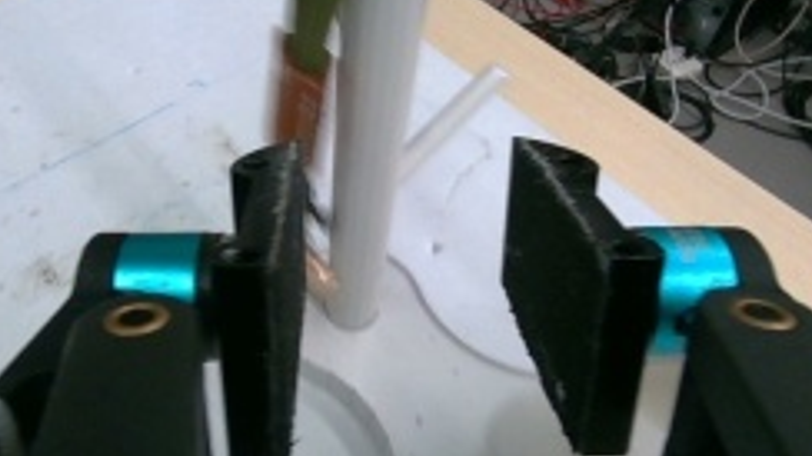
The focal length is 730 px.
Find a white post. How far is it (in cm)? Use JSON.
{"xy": [381, 24], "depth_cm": 17.0}
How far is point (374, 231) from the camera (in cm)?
22.7
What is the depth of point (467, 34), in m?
0.417
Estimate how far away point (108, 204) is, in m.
0.317
